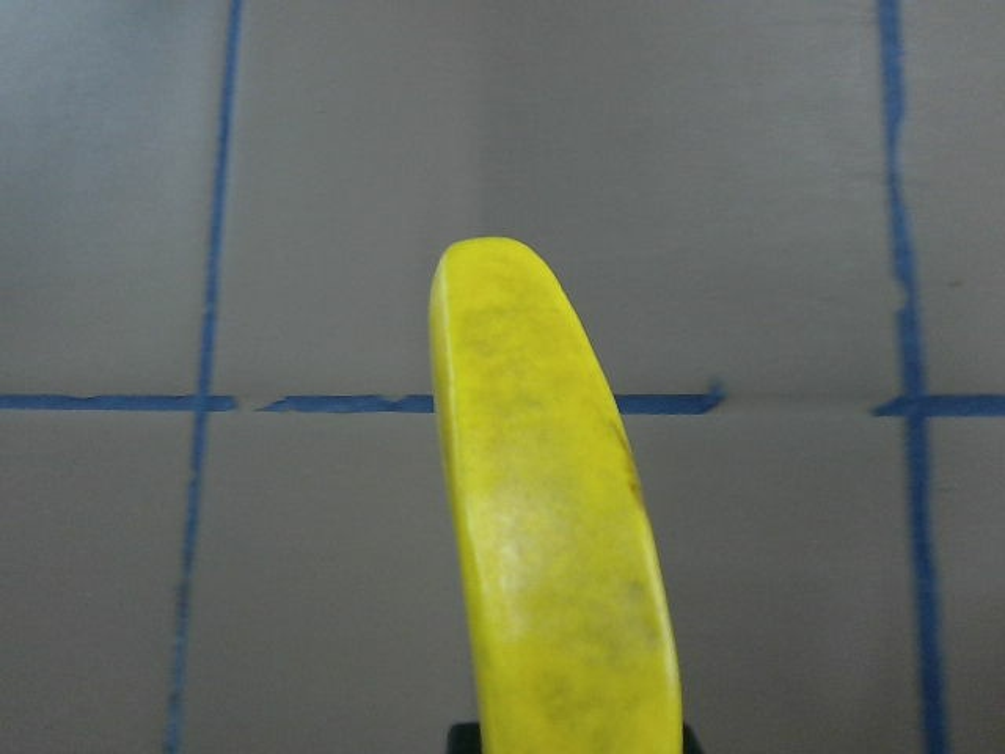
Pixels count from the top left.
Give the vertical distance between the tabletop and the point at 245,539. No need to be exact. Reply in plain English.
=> Measured up from the tabletop, the point at 245,539 is at 0 cm.
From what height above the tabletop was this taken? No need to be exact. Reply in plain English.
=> The lens's height over the tabletop is 37 cm.
